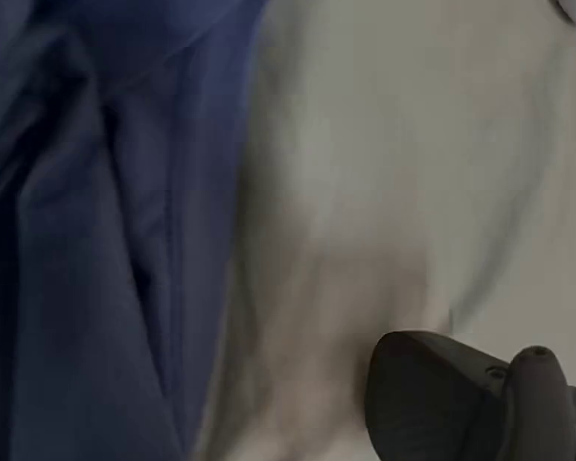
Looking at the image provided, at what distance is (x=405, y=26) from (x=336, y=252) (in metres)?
0.061

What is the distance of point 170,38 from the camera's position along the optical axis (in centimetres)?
8.4

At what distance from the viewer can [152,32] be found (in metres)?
0.083

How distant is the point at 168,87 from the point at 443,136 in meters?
0.069

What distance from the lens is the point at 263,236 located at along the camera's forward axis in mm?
93

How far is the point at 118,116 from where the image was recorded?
0.264ft

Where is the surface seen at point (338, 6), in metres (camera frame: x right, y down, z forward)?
(0.016, -0.056, 0.100)

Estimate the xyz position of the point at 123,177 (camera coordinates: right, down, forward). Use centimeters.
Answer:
(-3.3, -1.0, 8.0)

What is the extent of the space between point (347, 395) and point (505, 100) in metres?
0.085

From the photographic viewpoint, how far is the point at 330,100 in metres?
0.098

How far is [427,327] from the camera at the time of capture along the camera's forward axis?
0.331 ft

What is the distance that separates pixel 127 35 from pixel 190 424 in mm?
88

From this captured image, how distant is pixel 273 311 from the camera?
0.094 meters

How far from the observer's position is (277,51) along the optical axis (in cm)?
9.6

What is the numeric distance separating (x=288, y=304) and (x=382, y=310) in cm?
2.2

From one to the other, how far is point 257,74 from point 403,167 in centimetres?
4.1

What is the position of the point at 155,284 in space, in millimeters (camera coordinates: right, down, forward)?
(-26, 11, 83)

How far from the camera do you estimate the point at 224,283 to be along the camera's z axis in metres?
0.091
